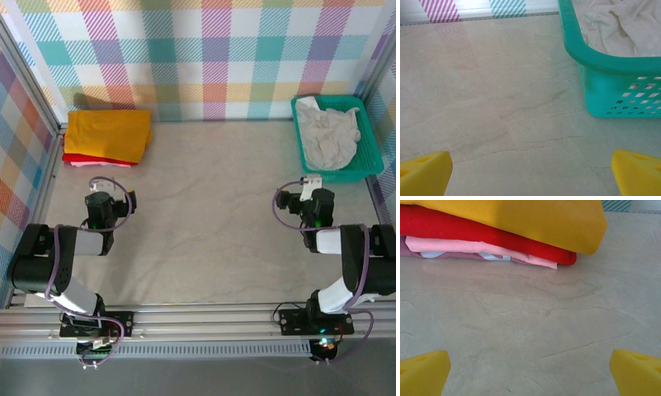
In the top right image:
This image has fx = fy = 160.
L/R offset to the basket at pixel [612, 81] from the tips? 6.2cm right.
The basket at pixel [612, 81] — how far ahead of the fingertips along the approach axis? 4.7cm.
